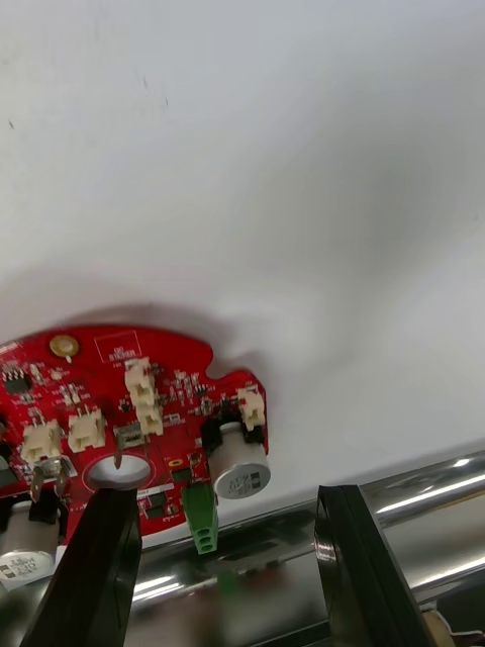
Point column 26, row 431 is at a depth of 9.9 cm.
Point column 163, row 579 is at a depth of 14.0 cm.
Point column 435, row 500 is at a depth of 15.2 cm.
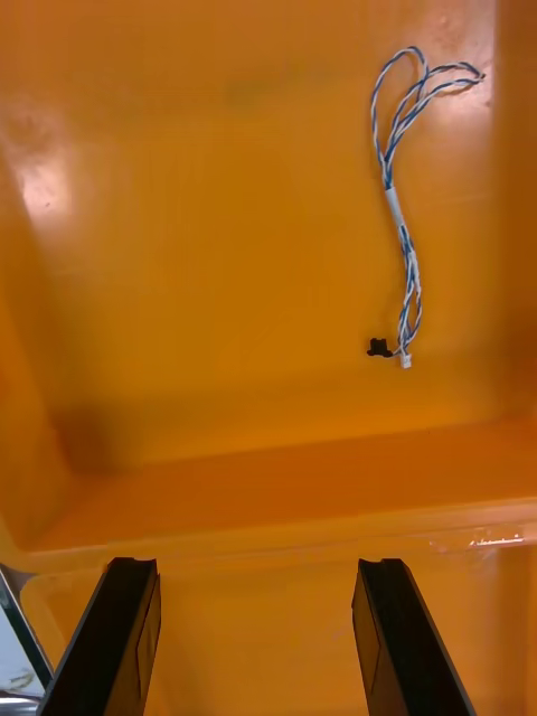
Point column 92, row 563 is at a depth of 24.2 cm.
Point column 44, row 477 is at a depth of 27.3 cm.
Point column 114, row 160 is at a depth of 23.0 cm.
